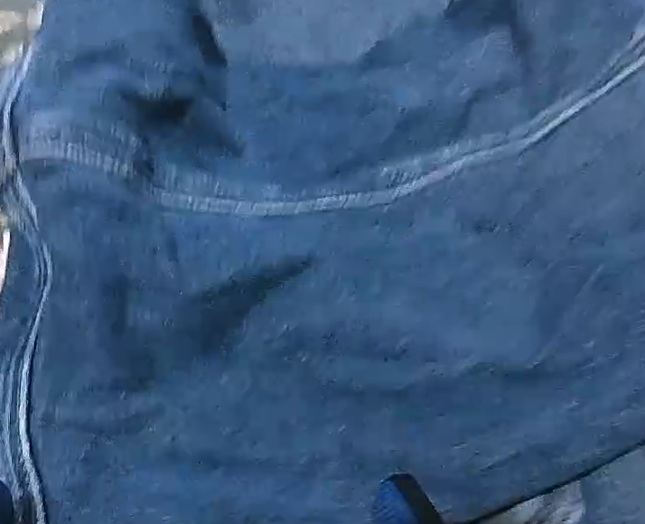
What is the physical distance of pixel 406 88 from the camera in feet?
0.628

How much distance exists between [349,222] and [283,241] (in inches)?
0.91

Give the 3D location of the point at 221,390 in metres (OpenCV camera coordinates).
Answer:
(-0.025, 0.032, 0.134)

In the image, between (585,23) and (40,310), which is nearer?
(40,310)

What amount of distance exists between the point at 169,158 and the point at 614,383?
14.4 cm

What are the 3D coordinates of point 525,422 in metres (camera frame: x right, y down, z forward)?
(0.054, 0.039, 0.133)

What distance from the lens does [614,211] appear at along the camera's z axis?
14.9 cm

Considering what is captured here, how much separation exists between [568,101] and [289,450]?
141 millimetres

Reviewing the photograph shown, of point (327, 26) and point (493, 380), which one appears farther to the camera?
point (327, 26)

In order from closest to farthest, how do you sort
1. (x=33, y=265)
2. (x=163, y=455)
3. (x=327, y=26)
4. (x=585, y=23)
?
(x=163, y=455), (x=33, y=265), (x=585, y=23), (x=327, y=26)

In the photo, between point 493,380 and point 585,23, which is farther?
point 585,23

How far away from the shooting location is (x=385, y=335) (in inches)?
5.58

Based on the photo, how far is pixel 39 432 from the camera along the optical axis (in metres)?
0.117

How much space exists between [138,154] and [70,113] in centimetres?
2.4

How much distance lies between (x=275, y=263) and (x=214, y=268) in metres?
0.017

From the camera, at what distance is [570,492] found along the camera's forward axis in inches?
4.74

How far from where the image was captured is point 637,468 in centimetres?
11.3

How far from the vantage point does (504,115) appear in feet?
0.581

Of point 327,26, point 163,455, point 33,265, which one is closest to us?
point 163,455

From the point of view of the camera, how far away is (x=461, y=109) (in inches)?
7.23

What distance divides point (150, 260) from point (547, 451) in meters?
0.114

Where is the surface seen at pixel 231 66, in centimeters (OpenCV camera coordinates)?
(-3.3, -7.9, 21.2)

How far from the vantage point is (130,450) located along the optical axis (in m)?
0.122
